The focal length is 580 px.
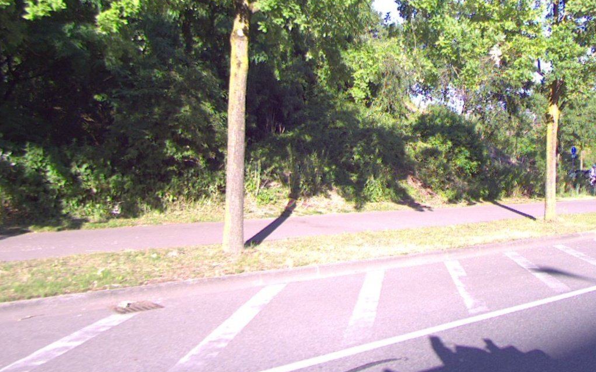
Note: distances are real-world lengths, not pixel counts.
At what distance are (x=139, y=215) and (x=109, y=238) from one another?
3.11 meters

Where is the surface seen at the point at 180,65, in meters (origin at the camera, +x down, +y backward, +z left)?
(-2.97, -15.04, 3.00)

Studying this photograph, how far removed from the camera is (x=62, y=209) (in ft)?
43.6

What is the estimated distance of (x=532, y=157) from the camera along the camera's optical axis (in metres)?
31.1

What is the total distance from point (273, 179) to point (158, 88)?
519 centimetres

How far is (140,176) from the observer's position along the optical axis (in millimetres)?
14841

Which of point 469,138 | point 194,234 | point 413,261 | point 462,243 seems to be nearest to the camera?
point 413,261

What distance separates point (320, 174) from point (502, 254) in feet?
31.5

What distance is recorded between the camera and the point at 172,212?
14546 millimetres

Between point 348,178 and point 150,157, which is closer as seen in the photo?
point 150,157

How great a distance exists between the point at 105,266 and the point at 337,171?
12228 mm

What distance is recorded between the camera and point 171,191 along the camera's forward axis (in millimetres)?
14838

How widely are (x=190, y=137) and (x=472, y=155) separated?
13983 millimetres

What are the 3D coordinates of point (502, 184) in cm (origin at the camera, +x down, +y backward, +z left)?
(-5, -2305, -831)

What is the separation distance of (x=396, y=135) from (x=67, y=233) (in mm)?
14999

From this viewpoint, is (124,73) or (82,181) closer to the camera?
(82,181)

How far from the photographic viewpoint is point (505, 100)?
112ft

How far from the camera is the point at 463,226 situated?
14208 mm

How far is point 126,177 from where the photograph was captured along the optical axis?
14.2m

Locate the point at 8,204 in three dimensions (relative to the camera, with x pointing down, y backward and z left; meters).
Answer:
(0.37, -12.98, 6.20)

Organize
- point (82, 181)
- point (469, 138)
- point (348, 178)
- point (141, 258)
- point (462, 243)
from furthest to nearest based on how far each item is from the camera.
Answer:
1. point (469, 138)
2. point (348, 178)
3. point (82, 181)
4. point (462, 243)
5. point (141, 258)

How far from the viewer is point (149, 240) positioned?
35.4 ft
